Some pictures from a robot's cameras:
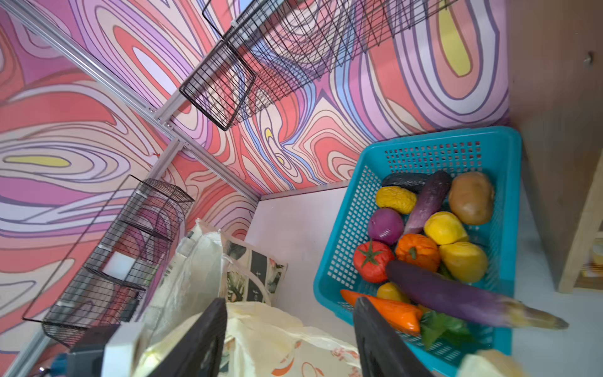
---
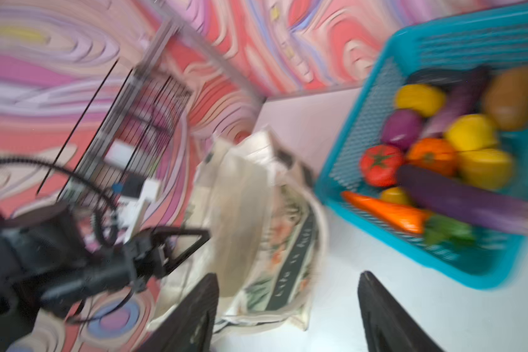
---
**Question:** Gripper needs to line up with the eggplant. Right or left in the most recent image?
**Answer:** right

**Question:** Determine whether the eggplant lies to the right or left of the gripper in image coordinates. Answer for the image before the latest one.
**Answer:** right

